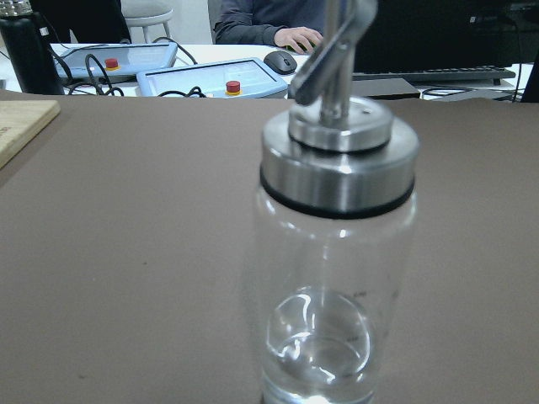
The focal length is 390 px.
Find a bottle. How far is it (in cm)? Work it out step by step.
Location: (23, 29)
Opposite edges: (8, 53), (47, 43)
Span in the image = √((47 - 8)² + (53 - 43)²) = 40 px
True span ≈ 6.9 cm
Distance = focal length · true span / span in the image = 390 · 6.9 / 40 = 67.3 cm
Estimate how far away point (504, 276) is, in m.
0.296
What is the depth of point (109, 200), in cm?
37.4
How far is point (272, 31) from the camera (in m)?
1.176
